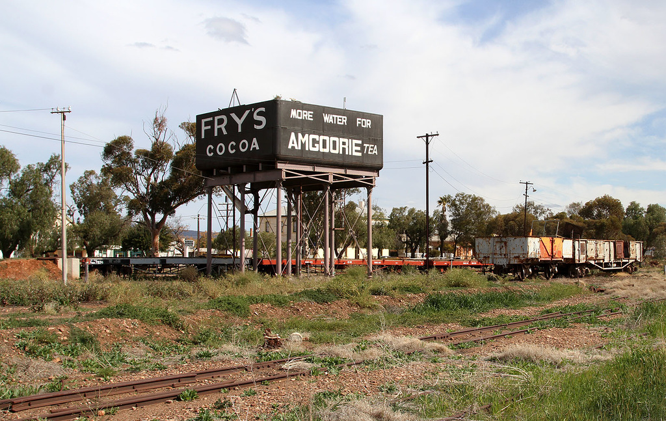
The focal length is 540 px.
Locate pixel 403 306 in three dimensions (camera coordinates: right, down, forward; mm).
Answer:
(3039, 4118, 23234)

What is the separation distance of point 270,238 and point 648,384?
2026 inches

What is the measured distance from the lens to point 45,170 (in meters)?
55.4

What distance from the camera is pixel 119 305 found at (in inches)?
642

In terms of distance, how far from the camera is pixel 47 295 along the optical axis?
19.2 m

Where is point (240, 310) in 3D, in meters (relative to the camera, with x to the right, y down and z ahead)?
(-3.16, 3.39, 18.39)

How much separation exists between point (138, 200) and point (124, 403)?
48.6 m

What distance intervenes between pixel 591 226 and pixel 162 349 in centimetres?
7478

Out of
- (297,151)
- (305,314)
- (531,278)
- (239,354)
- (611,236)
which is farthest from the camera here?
(611,236)

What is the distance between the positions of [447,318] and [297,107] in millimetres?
14977

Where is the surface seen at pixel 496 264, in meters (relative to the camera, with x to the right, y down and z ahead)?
(11.20, 3.70, 36.94)

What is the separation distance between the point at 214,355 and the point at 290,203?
72.5 feet

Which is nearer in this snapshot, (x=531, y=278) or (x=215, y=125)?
(x=215, y=125)

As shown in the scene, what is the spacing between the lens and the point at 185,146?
53719 millimetres

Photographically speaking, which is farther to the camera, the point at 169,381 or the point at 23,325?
the point at 23,325

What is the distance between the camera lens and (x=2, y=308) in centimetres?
1847

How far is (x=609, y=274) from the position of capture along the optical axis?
44.3m

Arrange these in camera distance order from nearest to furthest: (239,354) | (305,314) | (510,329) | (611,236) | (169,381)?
1. (169,381)
2. (239,354)
3. (510,329)
4. (305,314)
5. (611,236)

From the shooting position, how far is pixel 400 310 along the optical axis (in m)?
21.9

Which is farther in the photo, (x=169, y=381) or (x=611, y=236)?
(x=611, y=236)

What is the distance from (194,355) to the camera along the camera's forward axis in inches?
505

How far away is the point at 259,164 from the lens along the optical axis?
29.5m

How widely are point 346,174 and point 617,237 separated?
183ft
